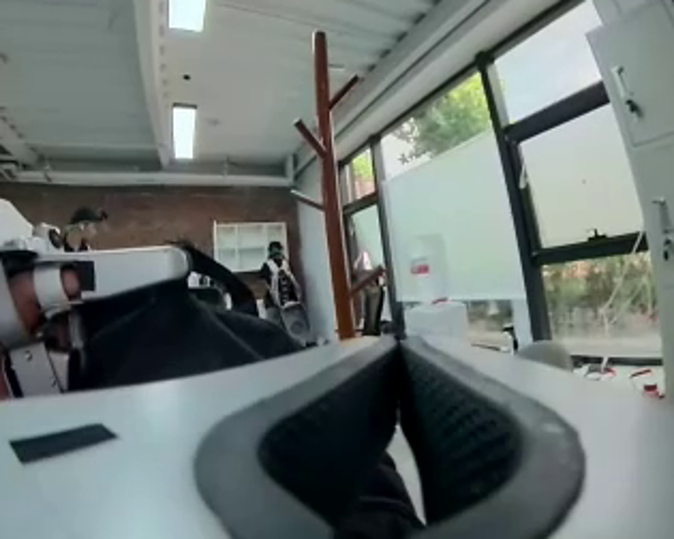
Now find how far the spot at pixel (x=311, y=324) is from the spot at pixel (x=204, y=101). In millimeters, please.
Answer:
3261
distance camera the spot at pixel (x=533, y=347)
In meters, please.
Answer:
1.177
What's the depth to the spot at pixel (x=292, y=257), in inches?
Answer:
187.3
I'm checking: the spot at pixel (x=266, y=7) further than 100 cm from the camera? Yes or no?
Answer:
yes
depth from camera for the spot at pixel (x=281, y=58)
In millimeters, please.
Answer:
2313
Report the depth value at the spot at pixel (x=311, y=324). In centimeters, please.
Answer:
489.6
